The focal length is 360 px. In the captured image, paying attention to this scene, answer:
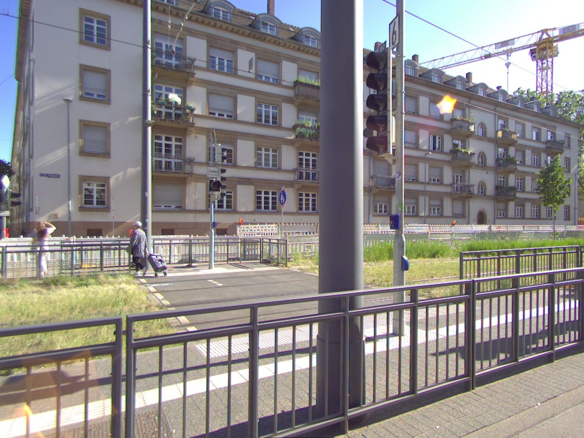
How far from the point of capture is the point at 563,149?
1940 inches

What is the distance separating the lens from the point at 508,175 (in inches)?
1690

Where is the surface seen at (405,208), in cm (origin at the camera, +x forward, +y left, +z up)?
(3497, -1107, 94)

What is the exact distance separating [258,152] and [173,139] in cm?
645

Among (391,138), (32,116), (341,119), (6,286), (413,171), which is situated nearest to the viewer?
(341,119)

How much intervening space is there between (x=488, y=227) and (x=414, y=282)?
20485 mm

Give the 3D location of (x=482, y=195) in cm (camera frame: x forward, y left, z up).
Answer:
(4033, -2148, 253)

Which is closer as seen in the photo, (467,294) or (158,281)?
(467,294)

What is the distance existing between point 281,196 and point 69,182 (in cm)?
1430

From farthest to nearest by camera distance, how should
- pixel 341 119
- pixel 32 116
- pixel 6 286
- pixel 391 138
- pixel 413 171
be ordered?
pixel 413 171
pixel 32 116
pixel 6 286
pixel 391 138
pixel 341 119

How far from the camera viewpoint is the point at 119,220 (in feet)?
73.4

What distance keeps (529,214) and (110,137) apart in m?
47.1

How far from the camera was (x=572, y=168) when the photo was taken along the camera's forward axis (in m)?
50.6

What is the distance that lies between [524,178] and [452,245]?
105 feet

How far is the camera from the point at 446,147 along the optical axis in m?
37.4

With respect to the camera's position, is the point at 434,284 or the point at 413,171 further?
the point at 413,171

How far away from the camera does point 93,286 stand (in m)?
8.27

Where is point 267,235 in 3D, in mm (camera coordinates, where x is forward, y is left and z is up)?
(14014, 956, -634)

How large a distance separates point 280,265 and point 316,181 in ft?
33.0

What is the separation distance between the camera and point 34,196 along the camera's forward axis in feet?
65.0

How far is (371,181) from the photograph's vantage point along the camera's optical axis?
106 feet

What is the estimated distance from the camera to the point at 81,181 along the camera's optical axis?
2567 cm

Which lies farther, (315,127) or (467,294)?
(467,294)
